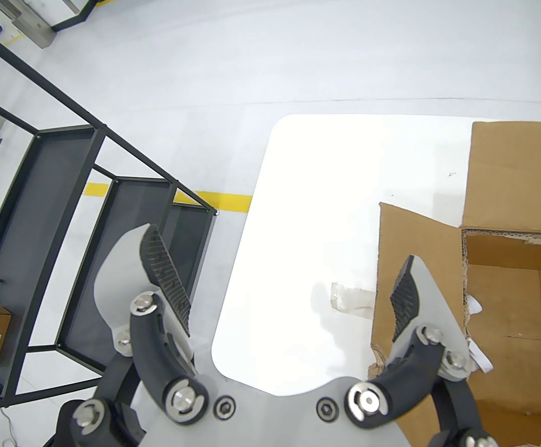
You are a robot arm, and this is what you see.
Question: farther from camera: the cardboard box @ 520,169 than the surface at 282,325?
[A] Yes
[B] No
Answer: B

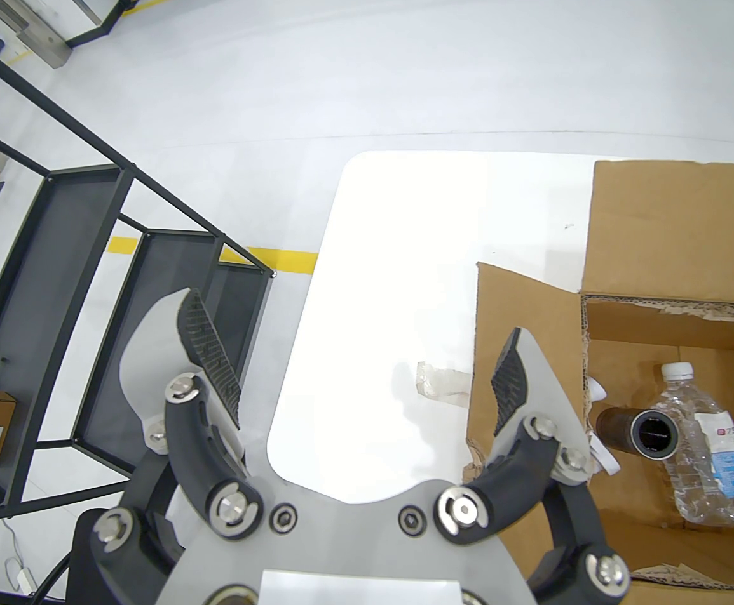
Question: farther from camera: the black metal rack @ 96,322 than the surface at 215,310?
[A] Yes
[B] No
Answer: A

